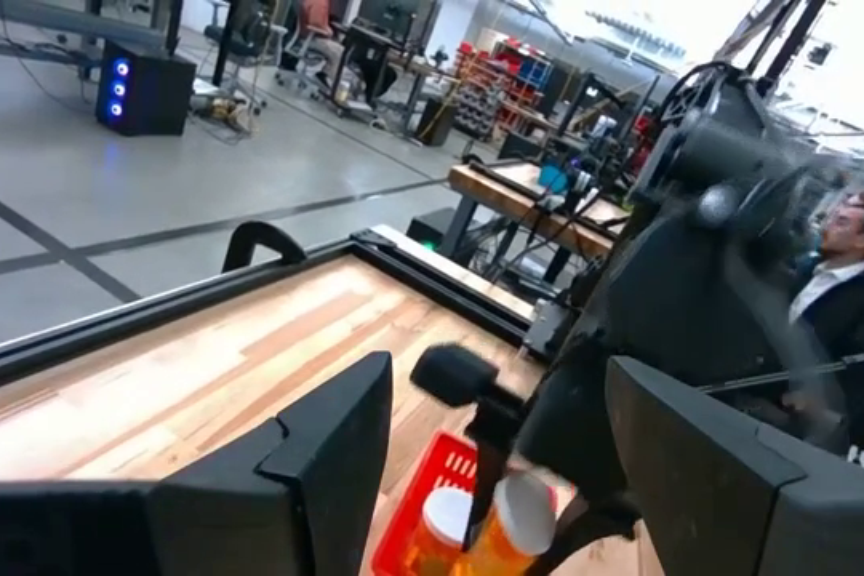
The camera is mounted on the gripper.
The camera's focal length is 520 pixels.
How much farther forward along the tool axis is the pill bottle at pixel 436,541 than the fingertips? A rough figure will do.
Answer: About 162 mm along the axis.
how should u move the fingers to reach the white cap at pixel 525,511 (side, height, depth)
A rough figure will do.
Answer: 27 mm right, 161 mm down and 137 mm forward.
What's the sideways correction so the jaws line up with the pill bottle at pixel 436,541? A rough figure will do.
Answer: It comes to 26 mm left.
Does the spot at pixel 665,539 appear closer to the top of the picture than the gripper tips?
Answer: No.
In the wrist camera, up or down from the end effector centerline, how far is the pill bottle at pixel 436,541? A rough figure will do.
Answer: 209 mm down.
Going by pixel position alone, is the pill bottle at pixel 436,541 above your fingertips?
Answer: No.
